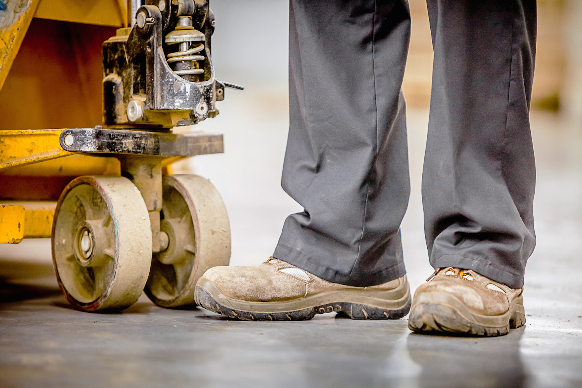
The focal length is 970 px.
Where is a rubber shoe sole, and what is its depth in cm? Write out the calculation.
Location: (307, 303)
Edge pixels: (197, 303), (408, 305)
Apparent size = √((408 - 197)² + (305 - 303)²) = 211 px
Physical size ≈ 28.9 cm
Distance from the camera = focal length × physical size / apparent size = 970 × 28.9 / 211 = 132.9 cm
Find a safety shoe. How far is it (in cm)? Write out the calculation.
Location: (295, 294)
Edge pixels: (195, 287), (408, 301)
Apparent size = √((408 - 195)² + (301 - 287)²) = 213 px
Physical size ≈ 29.0 cm
Distance from the camera = focal length × physical size / apparent size = 970 × 29.0 / 213 = 132.1 cm
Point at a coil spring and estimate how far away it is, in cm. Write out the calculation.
Location: (187, 57)
Edge pixels: (168, 63), (203, 49)
Apparent size = √((203 - 168)² + (63 - 49)²) = 38 px
Physical size ≈ 5.2 cm
Distance from the camera = focal length × physical size / apparent size = 970 × 5.2 / 38 = 132.7 cm
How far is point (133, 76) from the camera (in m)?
1.380
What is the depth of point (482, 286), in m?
1.204
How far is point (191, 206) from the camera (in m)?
1.439
